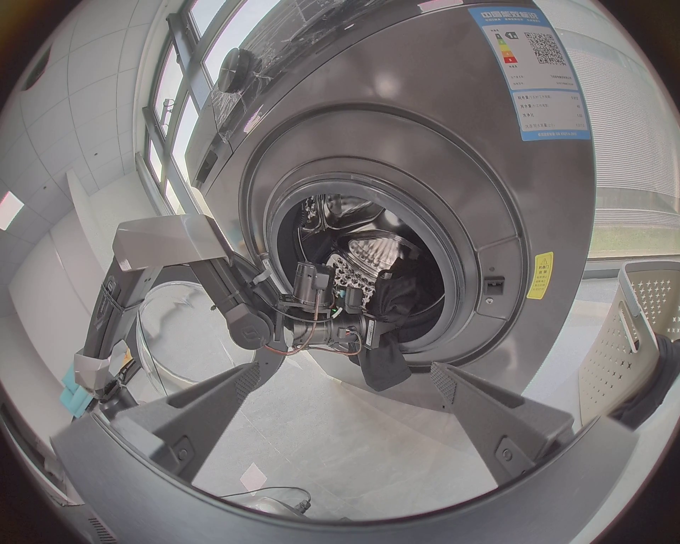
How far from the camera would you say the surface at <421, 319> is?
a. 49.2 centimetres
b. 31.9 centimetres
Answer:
b
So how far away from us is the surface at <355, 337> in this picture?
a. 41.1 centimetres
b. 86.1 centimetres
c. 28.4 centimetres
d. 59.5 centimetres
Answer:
c
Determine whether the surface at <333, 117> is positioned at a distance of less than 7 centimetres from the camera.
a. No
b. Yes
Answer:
a
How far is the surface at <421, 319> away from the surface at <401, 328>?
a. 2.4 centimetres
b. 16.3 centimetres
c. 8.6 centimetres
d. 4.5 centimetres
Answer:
d
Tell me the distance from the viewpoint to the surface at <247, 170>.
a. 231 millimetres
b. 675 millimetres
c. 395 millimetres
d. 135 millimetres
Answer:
a
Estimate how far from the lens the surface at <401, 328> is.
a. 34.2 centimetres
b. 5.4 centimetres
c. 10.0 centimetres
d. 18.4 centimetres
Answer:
a
